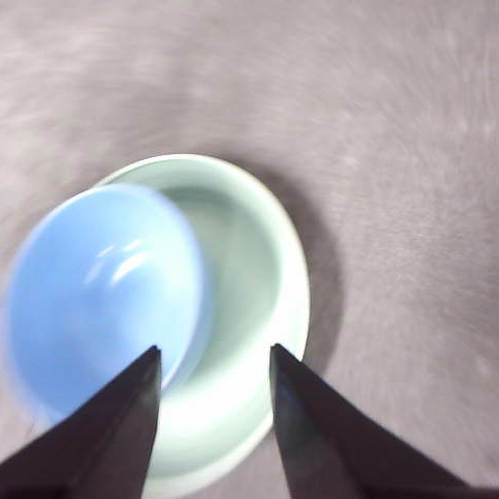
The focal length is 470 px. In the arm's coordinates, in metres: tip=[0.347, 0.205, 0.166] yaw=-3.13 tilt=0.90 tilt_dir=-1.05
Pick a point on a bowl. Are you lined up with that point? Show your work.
Bowl: at (105, 295)
Where the gripper would land if it went straight down: (358, 398)
Offset right in the image ≈ -0.150 m
Offset up in the image ≈ 0.066 m
Image right, in the arm's axes = (cos(yaw), sin(yaw)) = (cos(-3.13), sin(-3.13)) = (-1.000, -0.012)
Image up, in the arm's axes = (-sin(yaw), cos(yaw)) = (0.012, -1.000)
Move = offset right * image right + offset up * image up = -0.150 * (-1.000, -0.012) + 0.066 * (0.012, -1.000) = (0.151, -0.064) m
New position = tip + move = (0.347, 0.205) + (0.151, -0.064) = (0.498, 0.141) m
Length of the move = sqrt(0.151^2 + (-0.064)^2) = 0.164 m
Lined up (within 0.02 m)? 0.164 >= 0.02, so no
